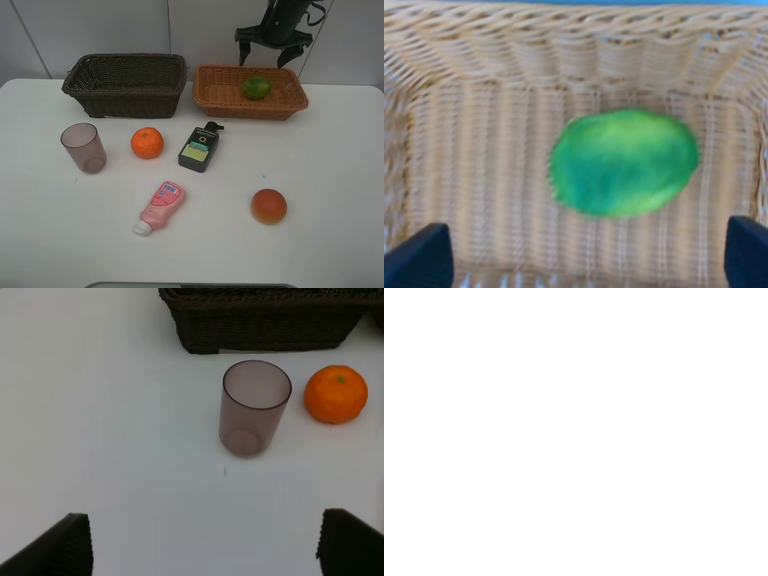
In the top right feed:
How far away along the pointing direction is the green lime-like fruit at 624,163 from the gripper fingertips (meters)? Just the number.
0.082
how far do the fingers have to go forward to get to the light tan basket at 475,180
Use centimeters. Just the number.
12.6
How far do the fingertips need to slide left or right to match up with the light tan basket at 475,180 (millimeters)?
left by 69
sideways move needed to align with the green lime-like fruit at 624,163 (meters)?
right by 0.026
